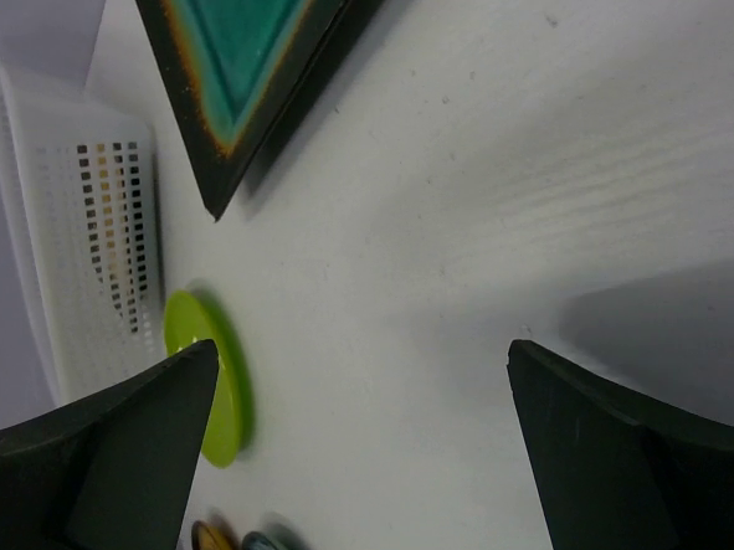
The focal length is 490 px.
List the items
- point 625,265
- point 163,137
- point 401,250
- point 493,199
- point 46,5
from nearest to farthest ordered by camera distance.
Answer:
point 625,265, point 493,199, point 401,250, point 163,137, point 46,5

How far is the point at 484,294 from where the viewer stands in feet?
0.580

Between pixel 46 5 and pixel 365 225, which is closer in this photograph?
pixel 365 225

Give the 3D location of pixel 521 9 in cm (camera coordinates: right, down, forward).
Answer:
(4.7, -8.0, 14.8)

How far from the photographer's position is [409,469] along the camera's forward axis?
22.8cm

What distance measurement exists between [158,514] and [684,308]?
13.8cm

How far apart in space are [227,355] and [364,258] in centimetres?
17.7

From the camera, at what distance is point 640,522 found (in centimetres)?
7.9

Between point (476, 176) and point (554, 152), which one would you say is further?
point (476, 176)

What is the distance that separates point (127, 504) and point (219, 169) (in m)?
0.232

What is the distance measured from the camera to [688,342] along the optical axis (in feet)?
0.415

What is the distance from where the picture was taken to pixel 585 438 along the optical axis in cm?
9.9

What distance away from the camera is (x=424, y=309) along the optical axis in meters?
0.203

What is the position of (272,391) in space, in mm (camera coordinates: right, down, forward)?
(-64, 80, 332)

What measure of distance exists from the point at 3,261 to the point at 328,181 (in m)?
0.597

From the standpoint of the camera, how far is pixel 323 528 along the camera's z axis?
0.306 meters

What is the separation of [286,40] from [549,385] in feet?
0.616

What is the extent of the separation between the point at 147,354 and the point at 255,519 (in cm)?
21.1

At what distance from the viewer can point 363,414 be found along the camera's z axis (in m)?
0.251

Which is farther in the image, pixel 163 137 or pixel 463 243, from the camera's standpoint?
pixel 163 137

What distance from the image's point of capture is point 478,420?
0.619 ft

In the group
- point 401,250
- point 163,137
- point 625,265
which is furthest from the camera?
point 163,137

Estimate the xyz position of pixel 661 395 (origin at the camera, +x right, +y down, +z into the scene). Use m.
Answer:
(0.082, 0.033, 0.134)
